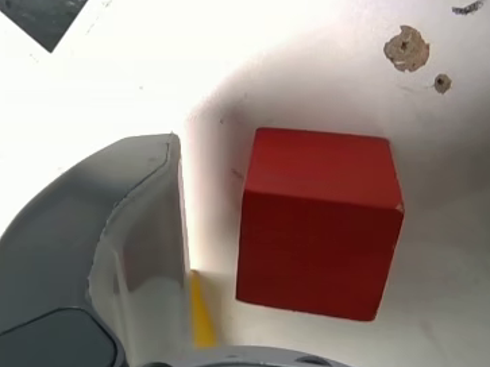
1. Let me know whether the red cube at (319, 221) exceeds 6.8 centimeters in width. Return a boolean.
false
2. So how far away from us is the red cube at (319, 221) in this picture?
approx. 13.6 centimeters
